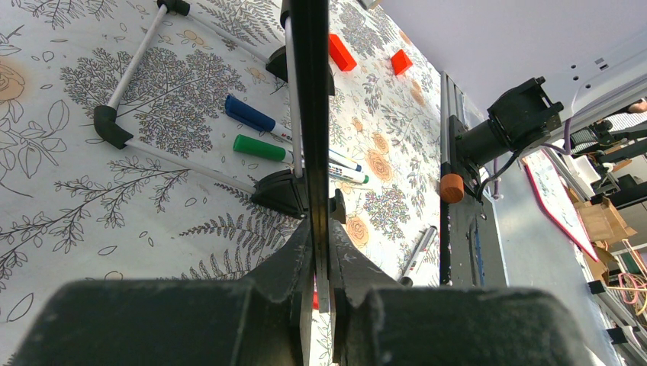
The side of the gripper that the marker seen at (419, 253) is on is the right.
